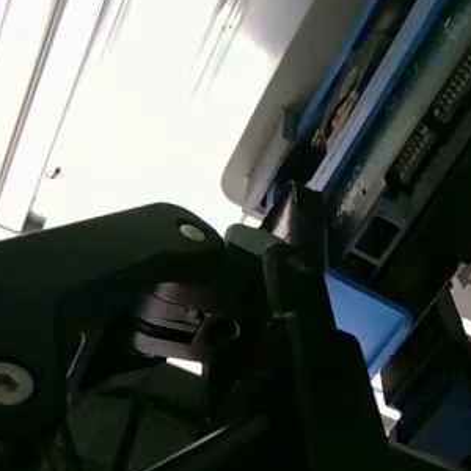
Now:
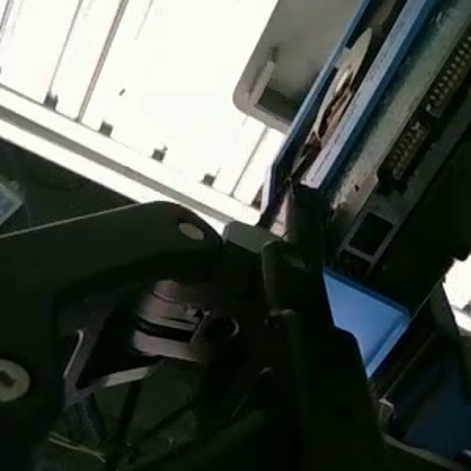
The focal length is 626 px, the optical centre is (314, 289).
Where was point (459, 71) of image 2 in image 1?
moved
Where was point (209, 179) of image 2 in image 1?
hidden
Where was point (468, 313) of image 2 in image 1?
out of view
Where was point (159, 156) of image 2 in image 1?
hidden
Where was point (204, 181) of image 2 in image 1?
hidden
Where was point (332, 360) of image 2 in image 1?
on the gripper
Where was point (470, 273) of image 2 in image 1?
out of view
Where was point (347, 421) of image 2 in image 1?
on the gripper
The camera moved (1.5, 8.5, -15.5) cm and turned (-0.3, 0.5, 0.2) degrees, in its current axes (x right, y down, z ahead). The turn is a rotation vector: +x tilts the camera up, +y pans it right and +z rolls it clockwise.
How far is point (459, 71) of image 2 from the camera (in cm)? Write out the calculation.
In image 1: it moved, so can't triangulate
Estimated depth: about 11.4 cm
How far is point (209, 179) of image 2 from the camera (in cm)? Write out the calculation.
In image 1: hidden, so can't triangulate
Estimated depth: about 46.7 cm
